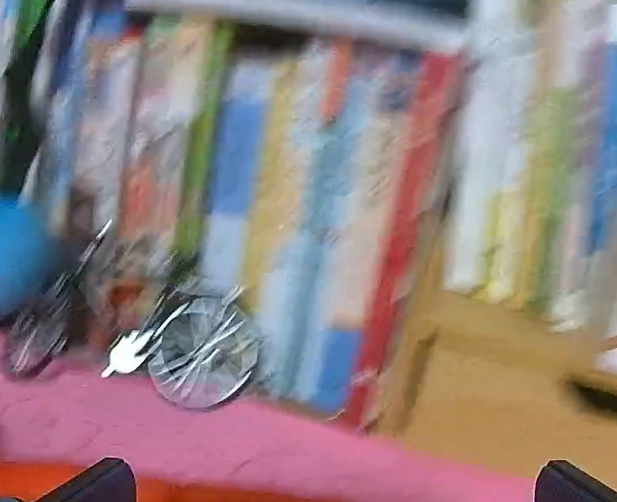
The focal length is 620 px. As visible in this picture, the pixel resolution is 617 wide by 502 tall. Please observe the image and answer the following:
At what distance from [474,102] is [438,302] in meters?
0.123

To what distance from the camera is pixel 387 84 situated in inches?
13.34

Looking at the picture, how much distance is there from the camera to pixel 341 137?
354mm

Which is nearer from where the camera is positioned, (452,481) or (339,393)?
(452,481)

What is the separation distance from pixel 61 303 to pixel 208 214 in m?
0.107

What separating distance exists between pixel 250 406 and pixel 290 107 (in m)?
0.180

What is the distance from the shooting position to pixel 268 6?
0.333 metres

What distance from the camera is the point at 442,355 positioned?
1.078 feet

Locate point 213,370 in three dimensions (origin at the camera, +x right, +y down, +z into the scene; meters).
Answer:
(-0.058, 0.071, 0.370)

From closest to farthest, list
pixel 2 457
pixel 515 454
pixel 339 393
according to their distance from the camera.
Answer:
1. pixel 2 457
2. pixel 515 454
3. pixel 339 393

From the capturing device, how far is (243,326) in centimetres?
38.4

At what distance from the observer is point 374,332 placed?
34.8cm

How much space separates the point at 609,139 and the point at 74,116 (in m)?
0.328

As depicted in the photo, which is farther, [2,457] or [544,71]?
[544,71]

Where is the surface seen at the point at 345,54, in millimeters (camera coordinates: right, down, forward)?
(20, -110, 341)

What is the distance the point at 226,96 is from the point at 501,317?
0.212m

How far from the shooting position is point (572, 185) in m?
0.360

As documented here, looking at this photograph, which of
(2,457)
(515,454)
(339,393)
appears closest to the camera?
(2,457)

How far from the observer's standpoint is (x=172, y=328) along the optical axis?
37.6 centimetres

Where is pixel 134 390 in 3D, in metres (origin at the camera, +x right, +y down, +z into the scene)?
(-0.105, 0.082, 0.362)

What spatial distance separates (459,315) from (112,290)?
214 millimetres

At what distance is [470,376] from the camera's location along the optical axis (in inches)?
12.84

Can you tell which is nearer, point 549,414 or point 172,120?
point 549,414
